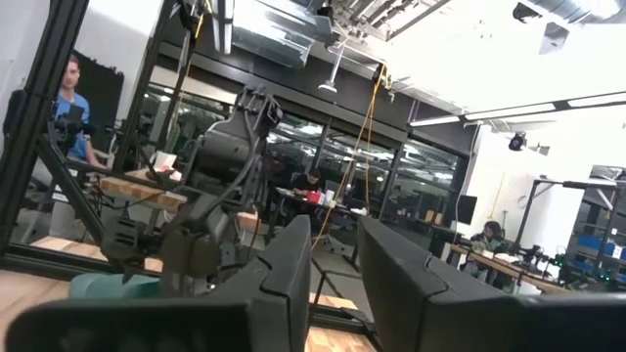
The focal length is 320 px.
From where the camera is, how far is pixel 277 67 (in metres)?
4.738

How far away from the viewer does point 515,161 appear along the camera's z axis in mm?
4917

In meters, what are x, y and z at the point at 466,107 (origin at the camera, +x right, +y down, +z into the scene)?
(2.218, -0.943, 4.533)

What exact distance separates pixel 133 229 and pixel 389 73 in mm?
4728

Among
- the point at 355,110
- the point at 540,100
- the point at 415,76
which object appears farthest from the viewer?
the point at 355,110

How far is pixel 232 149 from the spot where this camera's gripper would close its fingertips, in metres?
0.280

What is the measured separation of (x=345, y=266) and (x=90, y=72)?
384.8 centimetres

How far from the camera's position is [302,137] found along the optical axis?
4845 mm

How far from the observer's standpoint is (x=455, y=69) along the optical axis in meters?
3.927

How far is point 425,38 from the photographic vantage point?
3577mm

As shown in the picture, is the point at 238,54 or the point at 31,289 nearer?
the point at 31,289

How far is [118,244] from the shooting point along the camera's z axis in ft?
1.222

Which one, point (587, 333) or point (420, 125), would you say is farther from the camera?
point (420, 125)

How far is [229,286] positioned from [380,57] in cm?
461.6

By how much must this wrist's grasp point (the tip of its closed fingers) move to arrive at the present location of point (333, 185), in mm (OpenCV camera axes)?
(321, 177, 4826)

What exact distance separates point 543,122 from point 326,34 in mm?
3427

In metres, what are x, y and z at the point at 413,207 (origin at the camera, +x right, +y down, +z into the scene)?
(1.659, 0.573, 5.178)

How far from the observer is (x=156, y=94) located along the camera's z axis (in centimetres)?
366.9

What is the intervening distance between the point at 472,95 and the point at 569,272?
2.440 meters

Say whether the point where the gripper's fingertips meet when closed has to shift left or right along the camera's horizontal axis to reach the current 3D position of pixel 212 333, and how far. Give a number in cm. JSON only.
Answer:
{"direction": "left", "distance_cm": 2.1}

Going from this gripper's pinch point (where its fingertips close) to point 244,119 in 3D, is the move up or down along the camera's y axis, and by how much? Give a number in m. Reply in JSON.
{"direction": "up", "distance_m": 0.090}

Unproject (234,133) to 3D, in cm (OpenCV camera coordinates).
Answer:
(-9.6, -4.9, 39.4)

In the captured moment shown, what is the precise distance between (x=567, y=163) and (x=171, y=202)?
527.6 centimetres

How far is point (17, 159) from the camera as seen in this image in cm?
52.4

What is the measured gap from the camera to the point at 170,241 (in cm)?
32.2

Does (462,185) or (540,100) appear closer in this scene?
(540,100)

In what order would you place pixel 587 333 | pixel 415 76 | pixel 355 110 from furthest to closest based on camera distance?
pixel 355 110 > pixel 415 76 > pixel 587 333
